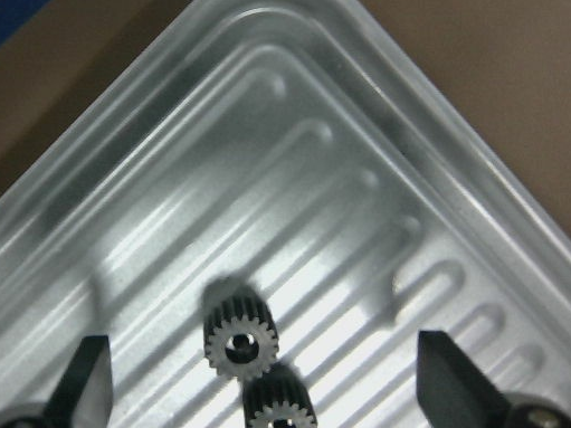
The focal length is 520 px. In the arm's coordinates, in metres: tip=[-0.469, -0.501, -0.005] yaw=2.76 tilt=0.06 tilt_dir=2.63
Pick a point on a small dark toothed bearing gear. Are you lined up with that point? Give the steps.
Small dark toothed bearing gear: at (276, 400)
Where the gripper would land: (260, 346)
Offset right in the image ≈ 0.004 m
Offset up in the image ≈ -0.012 m
Image right, in the arm's axes = (cos(yaw), sin(yaw)) = (cos(2.76), sin(2.76)) = (-0.928, 0.372)
Image up, in the arm's axes = (-sin(yaw), cos(yaw)) = (-0.372, -0.928)
Move = offset right × image right + offset up × image up = 0.004 × (-0.928, 0.372) + (-0.012) × (-0.372, -0.928) = (0.001, 0.013) m
Target = tip + move = (-0.469, -0.501) + (0.001, 0.013) = (-0.468, -0.488) m
Distance to move = √(0.001² + 0.013²) = 0.013 m
Lined up (within 0.02 m)? 0.013 < 0.02, so yes
